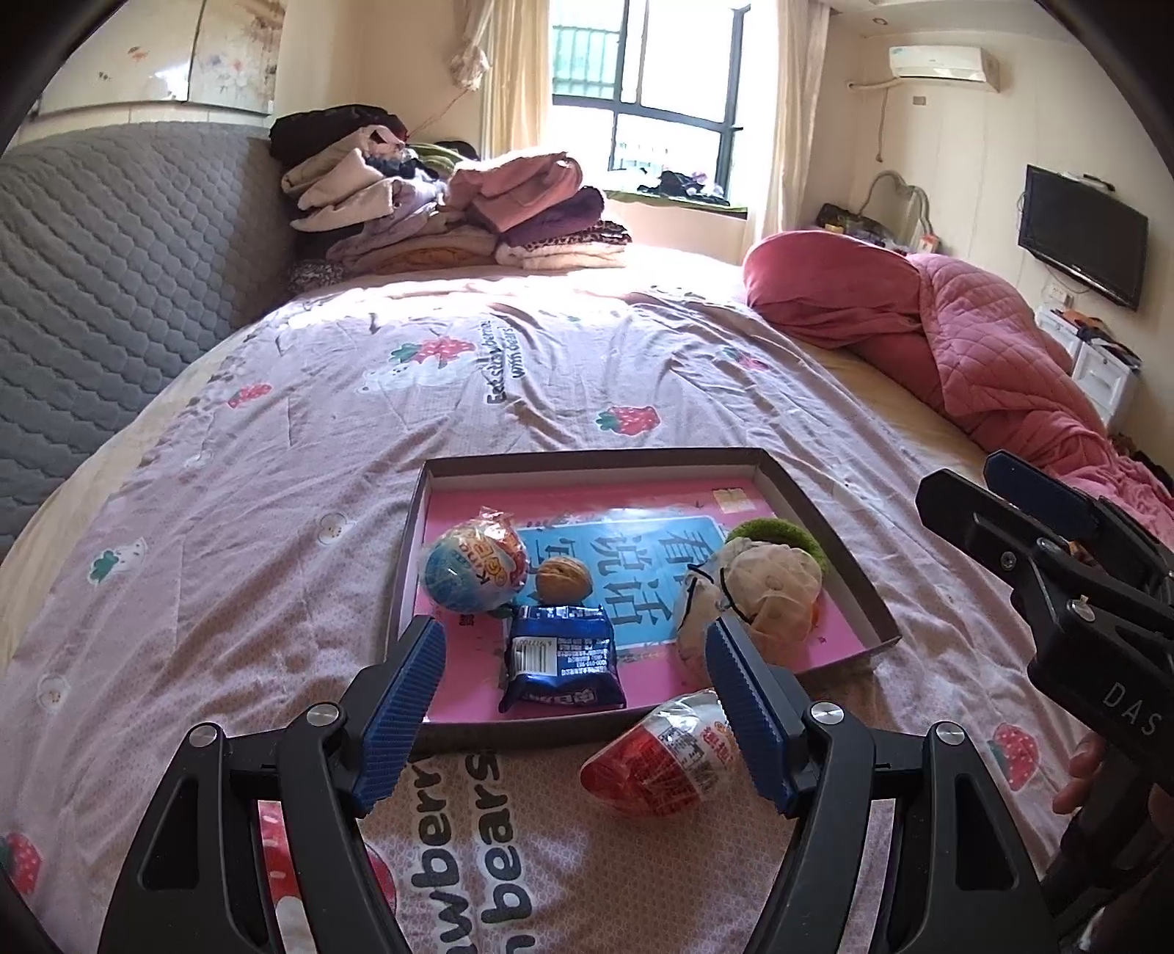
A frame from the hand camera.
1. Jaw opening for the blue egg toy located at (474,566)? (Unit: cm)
Probably around 6.3 cm.
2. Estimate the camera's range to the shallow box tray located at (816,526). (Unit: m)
0.326 m from the camera.
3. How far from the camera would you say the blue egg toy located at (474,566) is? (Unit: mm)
That's 245 mm.
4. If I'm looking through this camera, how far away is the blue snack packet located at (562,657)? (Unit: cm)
I'd say 22.4 cm.
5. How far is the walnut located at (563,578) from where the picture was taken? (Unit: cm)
Depth: 26.7 cm.
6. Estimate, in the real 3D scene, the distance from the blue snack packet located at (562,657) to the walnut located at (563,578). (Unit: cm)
5.5 cm
